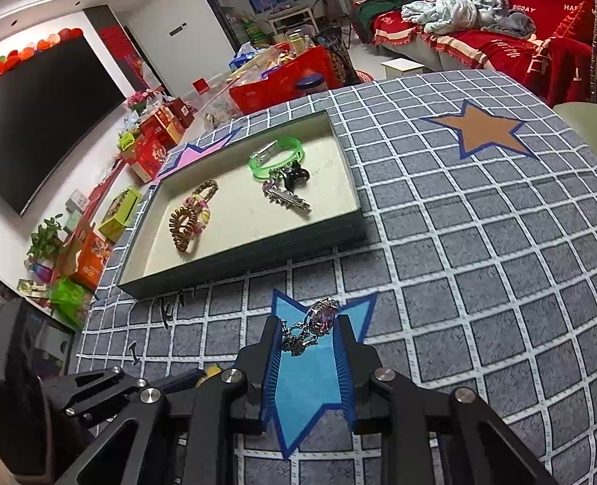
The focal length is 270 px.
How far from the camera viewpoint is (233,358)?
203 millimetres

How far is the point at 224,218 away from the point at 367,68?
7.835 ft

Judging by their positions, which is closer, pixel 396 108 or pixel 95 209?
pixel 396 108

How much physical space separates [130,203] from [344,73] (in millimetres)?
1635

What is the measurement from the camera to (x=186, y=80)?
381.5 cm

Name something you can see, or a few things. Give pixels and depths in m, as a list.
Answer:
- floor [367, 58]: 2.190 m
- blue star [309, 379]: 0.173 m
- grey checked cloth [510, 265]: 0.163 m
- orange star [481, 131]: 0.261 m
- purple stone [319, 323]: 0.123 m
- dark green tray [242, 260]: 0.244 m

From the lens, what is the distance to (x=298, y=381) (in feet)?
0.572

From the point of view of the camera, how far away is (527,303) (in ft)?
0.459

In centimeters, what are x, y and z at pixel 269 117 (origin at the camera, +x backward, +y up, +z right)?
(-48.0, 24.1, -5.6)

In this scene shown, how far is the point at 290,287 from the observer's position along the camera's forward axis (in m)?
0.227

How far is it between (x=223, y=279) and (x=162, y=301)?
8.5cm

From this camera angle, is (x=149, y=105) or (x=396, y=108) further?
(x=149, y=105)

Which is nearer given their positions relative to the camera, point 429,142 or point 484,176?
point 484,176

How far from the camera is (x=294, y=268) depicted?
0.781ft

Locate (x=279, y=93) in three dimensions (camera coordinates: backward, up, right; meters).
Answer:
(-0.727, 0.450, -0.059)

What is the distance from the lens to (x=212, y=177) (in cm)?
39.6

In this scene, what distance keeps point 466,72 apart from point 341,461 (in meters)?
0.596

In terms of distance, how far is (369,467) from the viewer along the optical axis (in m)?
0.120
